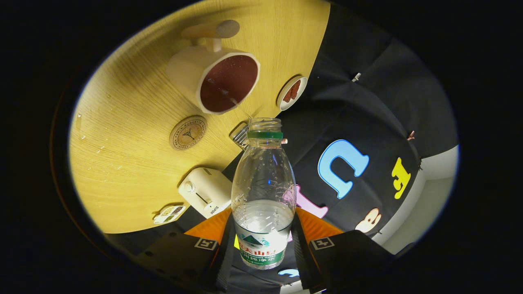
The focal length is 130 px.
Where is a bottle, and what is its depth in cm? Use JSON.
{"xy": [263, 196], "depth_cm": 9.9}
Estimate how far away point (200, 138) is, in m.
0.300
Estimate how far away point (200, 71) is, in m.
0.079
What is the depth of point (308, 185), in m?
0.644
